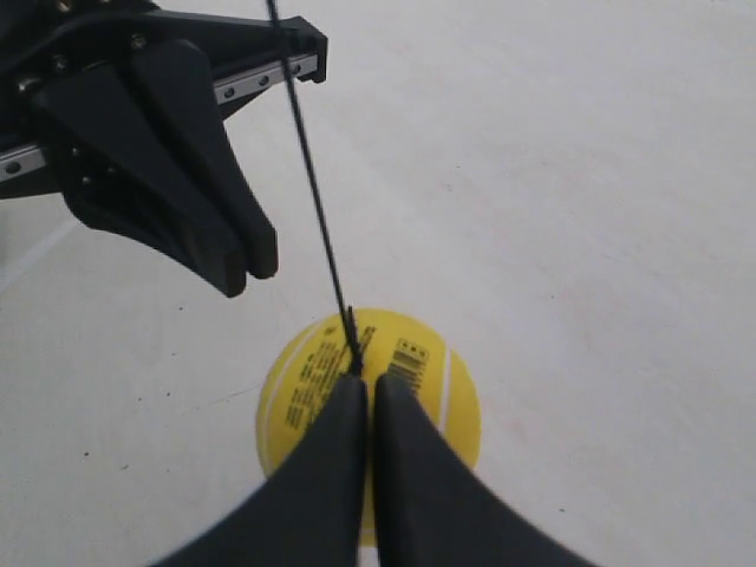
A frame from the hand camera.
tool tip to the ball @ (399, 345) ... 1.5 cm
